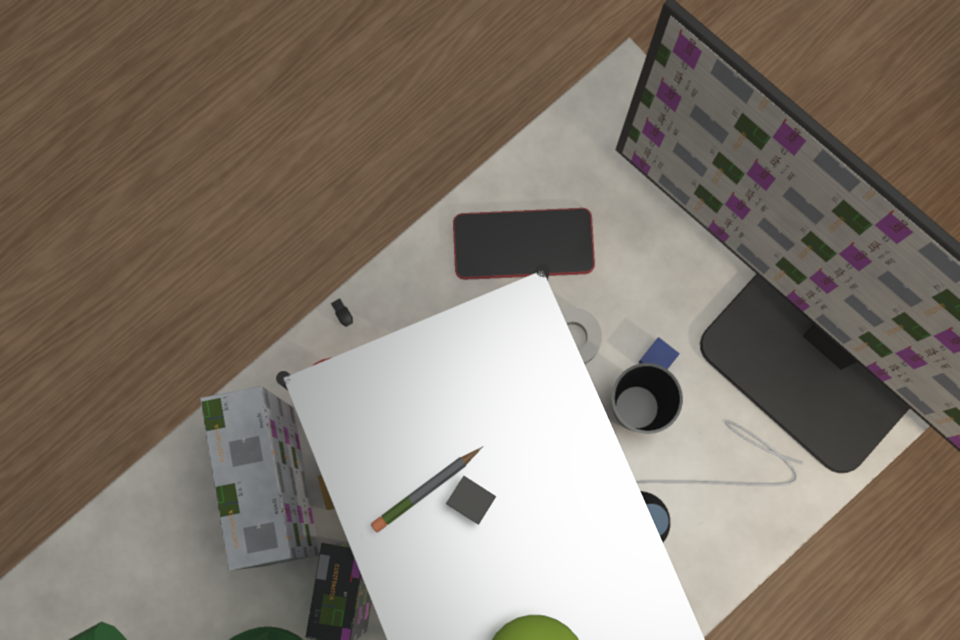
Question: Depth to the point at column 731, row 379, please. Report lengths in cm.
Answer: 142 cm

Question: How much deeper does the block at column 660, row 354 sit in the image than the pencil at column 423, row 491? Report lengths in cm.
Answer: 55 cm

Question: At what distance from the camera does the phone at column 523, row 243 appear? Report lengths in cm.
Answer: 144 cm

Question: Please report the distance between the lens and the point at column 77, row 188. Report lengths in cm.
Answer: 229 cm

Question: Could you estimate how far the point at column 621, row 436 is from the camera? Report lengths in cm.
Answer: 142 cm

Question: What's the camera-distance offset of the point at column 602, row 318 beyond the point at column 435, row 515? Report lengths in cm.
Answer: 57 cm

